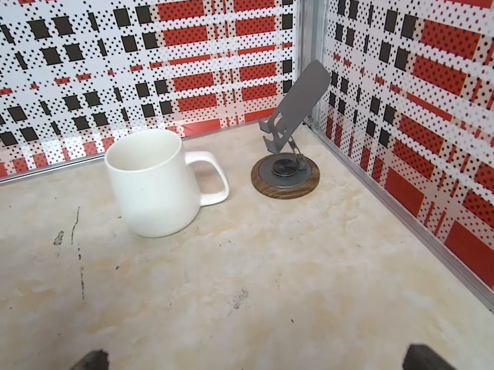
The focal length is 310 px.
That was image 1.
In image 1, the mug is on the left.
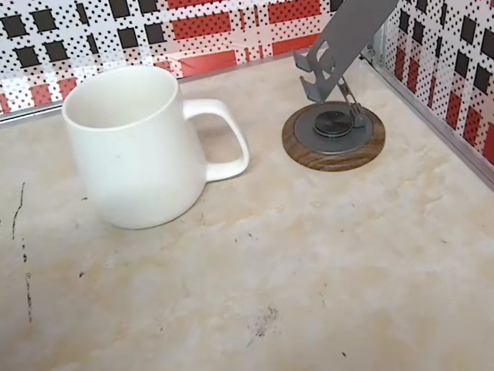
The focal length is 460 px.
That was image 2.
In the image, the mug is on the left.
